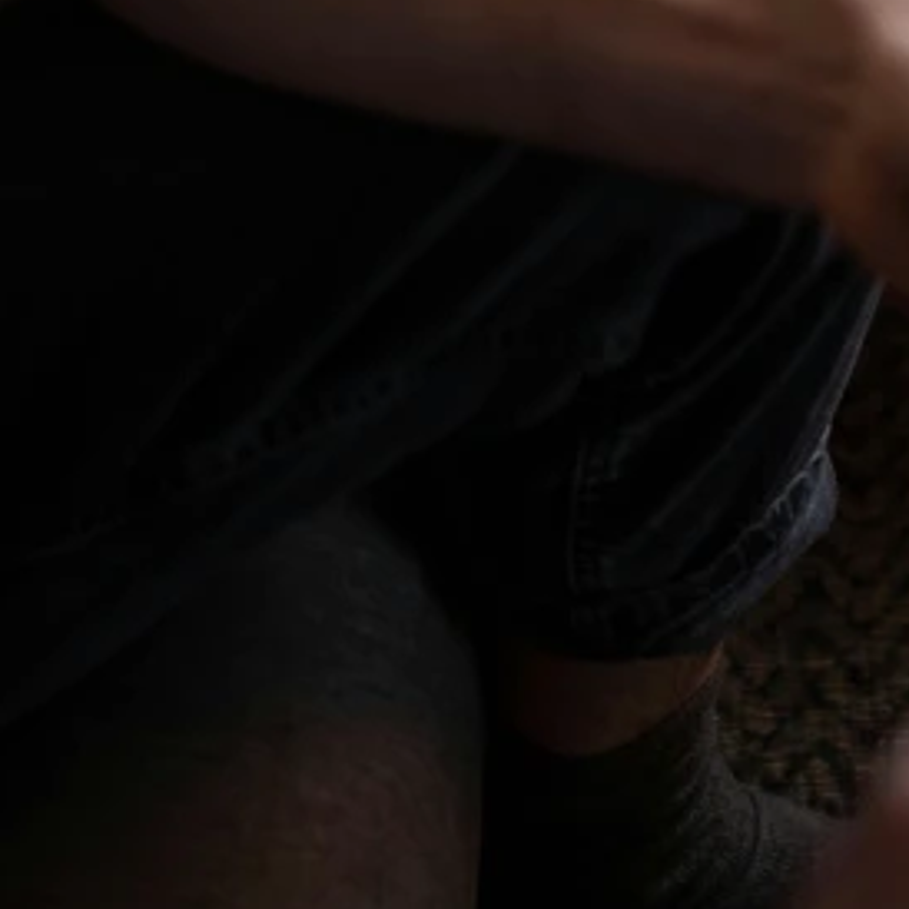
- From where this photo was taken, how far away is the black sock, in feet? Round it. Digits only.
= 4
